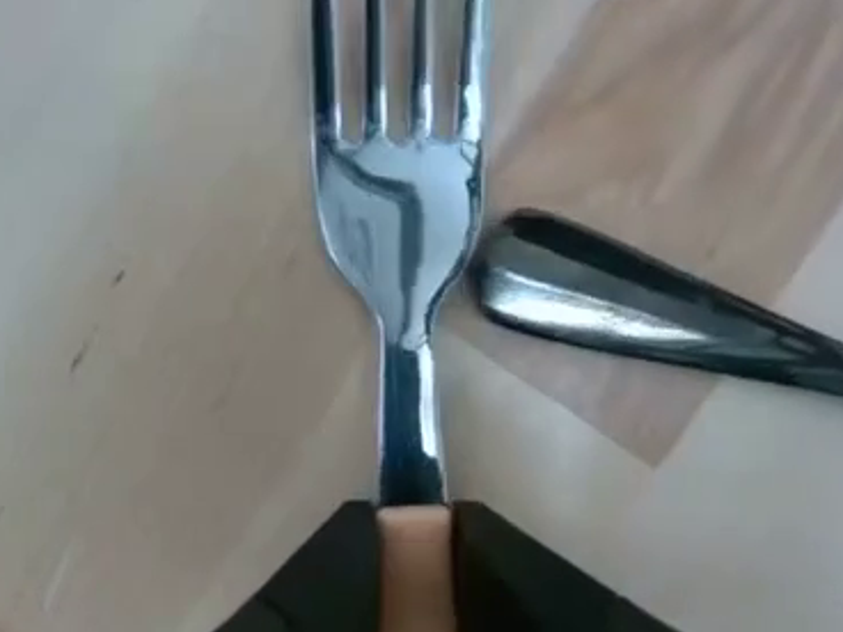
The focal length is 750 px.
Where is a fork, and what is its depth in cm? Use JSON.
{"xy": [397, 186], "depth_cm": 8.7}
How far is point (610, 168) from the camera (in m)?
0.088
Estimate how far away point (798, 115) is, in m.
0.088
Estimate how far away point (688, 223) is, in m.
0.089
